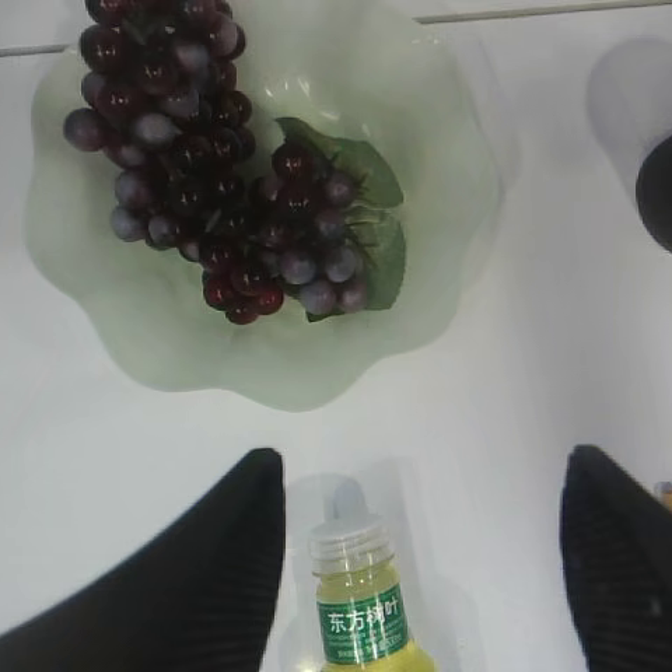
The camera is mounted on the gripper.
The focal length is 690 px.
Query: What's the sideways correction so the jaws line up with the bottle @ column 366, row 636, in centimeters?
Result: Compared with the fingertips, the bottle @ column 366, row 636 sits off to the side by 2.4 cm to the left.
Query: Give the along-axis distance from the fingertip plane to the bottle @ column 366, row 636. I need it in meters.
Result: In the gripper's forward direction, the gap from the tips to the bottle @ column 366, row 636 measures 0.139 m.
